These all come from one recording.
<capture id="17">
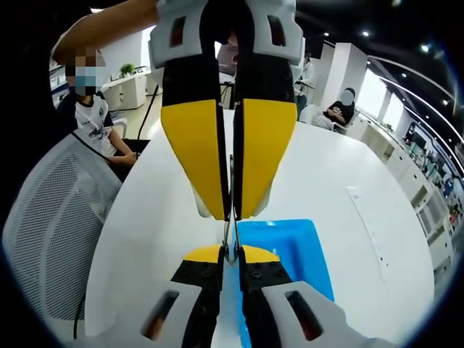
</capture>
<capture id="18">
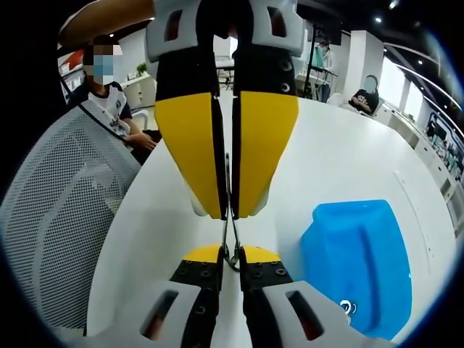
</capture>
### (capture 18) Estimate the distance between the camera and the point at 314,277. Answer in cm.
Roughly 10.0 centimetres.

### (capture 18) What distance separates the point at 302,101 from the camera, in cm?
Maybe 51.7 centimetres.

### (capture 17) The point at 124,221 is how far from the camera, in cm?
The depth is 21.0 centimetres.

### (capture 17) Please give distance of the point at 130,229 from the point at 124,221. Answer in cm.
It's about 2.2 centimetres.

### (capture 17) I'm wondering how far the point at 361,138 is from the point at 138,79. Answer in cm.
Looks like 453.7 centimetres.

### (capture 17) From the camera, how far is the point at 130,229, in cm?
Looks like 20.4 centimetres.

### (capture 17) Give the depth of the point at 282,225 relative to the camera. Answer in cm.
Looks like 20.3 centimetres.

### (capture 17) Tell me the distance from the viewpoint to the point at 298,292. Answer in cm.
Approximately 5.0 centimetres.

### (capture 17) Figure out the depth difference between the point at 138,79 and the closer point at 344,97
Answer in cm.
That's about 68.0 centimetres.

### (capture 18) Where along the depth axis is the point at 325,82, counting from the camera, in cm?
About 153.6 centimetres.

